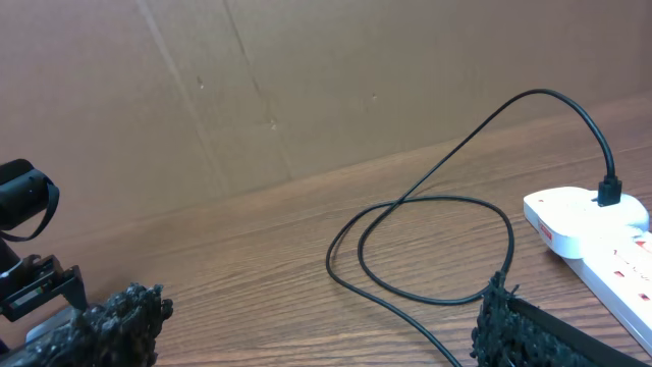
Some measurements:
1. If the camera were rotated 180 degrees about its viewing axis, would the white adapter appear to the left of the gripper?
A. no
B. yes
B
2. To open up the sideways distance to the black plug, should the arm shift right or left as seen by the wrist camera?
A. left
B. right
A
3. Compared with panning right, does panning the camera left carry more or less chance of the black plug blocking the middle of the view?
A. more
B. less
B
